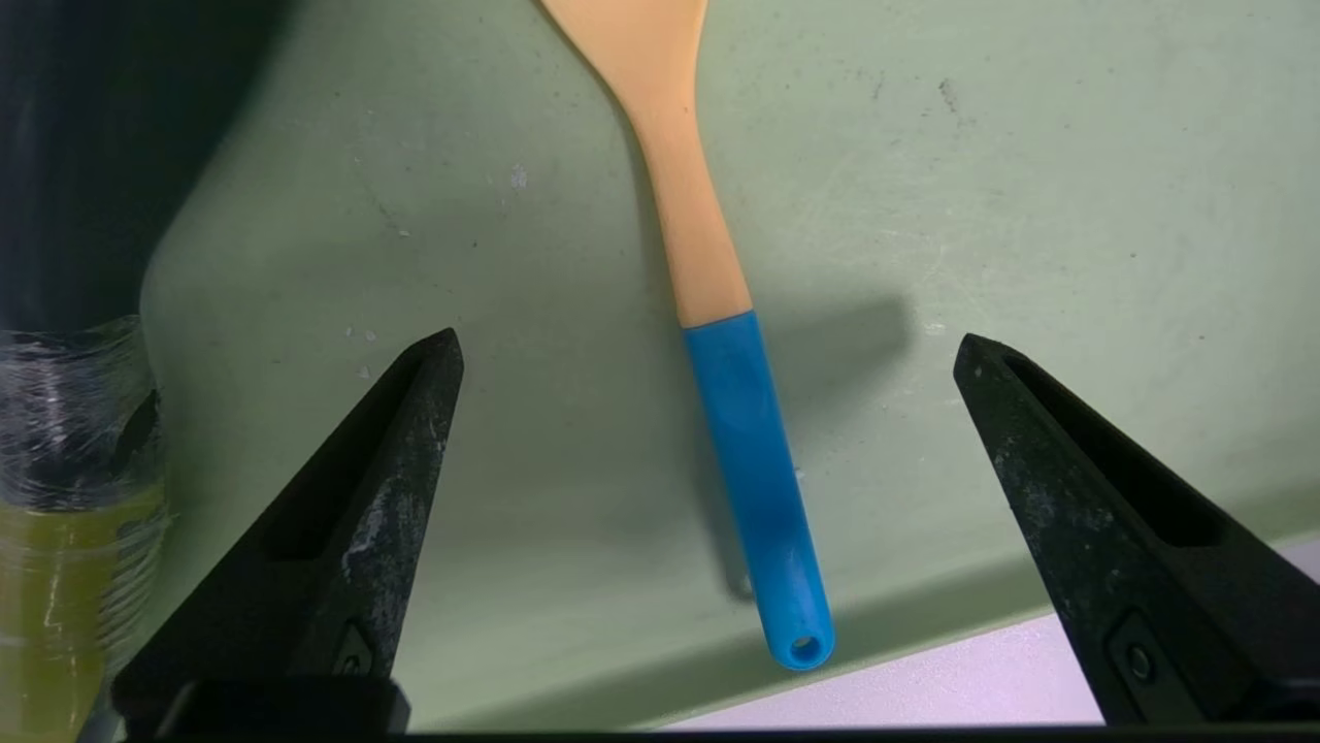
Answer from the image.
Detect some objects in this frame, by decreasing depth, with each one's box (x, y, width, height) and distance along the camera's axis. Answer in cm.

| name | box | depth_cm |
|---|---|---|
| green tray | [146, 0, 1174, 730] | 13.5 |
| blue handled spatula | [542, 0, 292, 670] | 11.8 |
| dark green bottle | [0, 0, 286, 743] | 9.1 |

